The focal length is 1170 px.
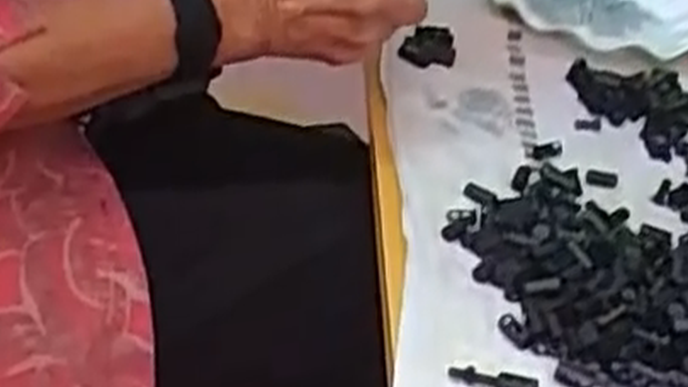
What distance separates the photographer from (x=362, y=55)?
2.253 ft

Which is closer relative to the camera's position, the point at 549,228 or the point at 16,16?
the point at 16,16

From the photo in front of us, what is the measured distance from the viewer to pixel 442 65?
31.68 inches

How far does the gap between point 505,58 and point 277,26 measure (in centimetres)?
24.1

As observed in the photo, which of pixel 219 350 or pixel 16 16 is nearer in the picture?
pixel 16 16

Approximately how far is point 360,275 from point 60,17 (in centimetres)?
24.2

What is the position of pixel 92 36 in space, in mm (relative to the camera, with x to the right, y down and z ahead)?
(-130, -81, 601)

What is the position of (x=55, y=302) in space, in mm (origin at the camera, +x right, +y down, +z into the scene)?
(-162, 62, 653)

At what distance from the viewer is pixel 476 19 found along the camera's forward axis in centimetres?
88.4

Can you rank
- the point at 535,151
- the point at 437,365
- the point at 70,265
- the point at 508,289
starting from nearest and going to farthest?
1. the point at 437,365
2. the point at 508,289
3. the point at 70,265
4. the point at 535,151

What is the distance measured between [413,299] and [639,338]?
10.9cm

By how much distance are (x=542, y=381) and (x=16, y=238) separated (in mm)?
298

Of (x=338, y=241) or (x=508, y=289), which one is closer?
(x=508, y=289)

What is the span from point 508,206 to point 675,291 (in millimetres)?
116

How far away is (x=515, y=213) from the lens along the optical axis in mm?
663

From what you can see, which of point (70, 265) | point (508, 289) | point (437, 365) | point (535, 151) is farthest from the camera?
point (535, 151)

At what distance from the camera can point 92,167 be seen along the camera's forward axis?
71.8cm

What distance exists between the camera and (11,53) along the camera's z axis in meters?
0.581

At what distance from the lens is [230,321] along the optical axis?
70.4 centimetres

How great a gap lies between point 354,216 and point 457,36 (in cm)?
19.4

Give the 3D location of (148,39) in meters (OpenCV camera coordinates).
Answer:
(-0.105, -0.083, 0.626)

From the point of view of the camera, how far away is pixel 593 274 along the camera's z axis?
60.3 cm

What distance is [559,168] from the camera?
2.359 feet
